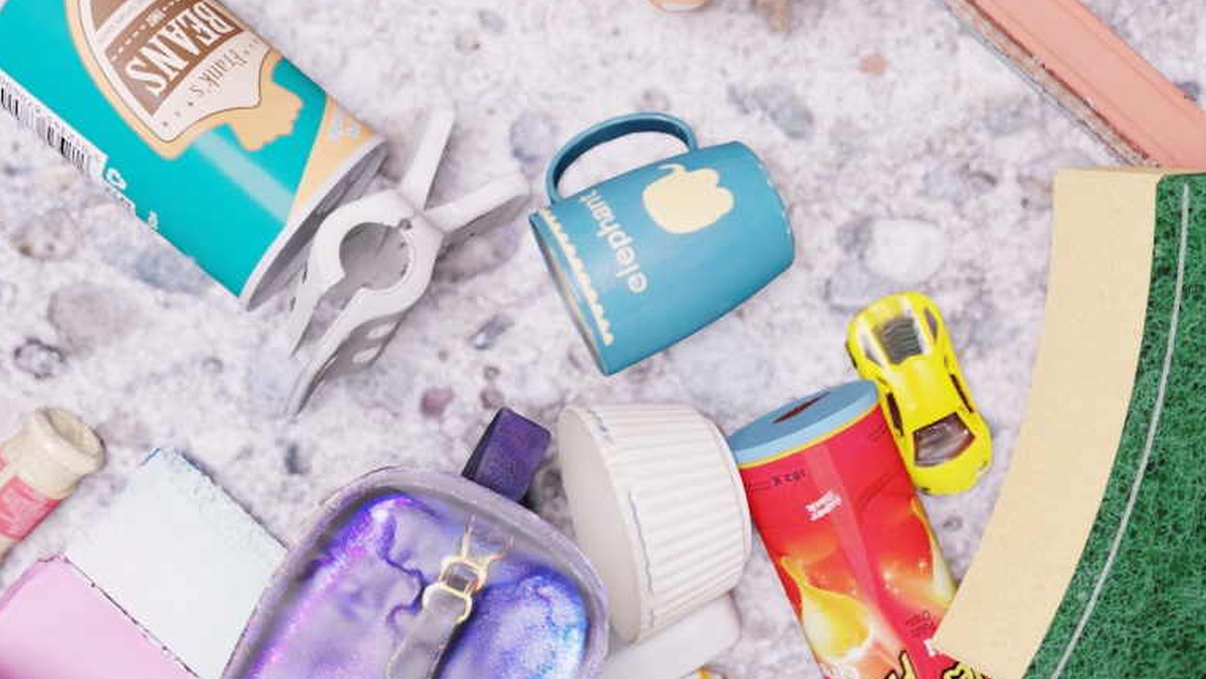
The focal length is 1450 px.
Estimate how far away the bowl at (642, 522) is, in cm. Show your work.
Opposite edges: (642, 403), (642, 640)
Real size ≈ 11.1 cm
Size in pixels = 640 - 403 = 237 px
Depth = focal length · real size / size in pixels = 1450 · 11.1 / 237 = 67.9 cm
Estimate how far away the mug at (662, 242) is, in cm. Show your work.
Opposite edges: (552, 276), (761, 165)
Real size ≈ 10.9 cm
Size in pixels = √((761 - 552)² + (276 - 165)²) = 237 px
Depth = focal length · real size / size in pixels = 1450 · 10.9 / 237 = 66.7 cm
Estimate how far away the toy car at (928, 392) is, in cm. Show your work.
Opposite edges: (877, 300), (972, 487)
Real size ≈ 10.3 cm
Size in pixels = √((972 - 877)² + (487 - 300)²) = 210 px
Depth = focal length · real size / size in pixels = 1450 · 10.3 / 210 = 71.1 cm
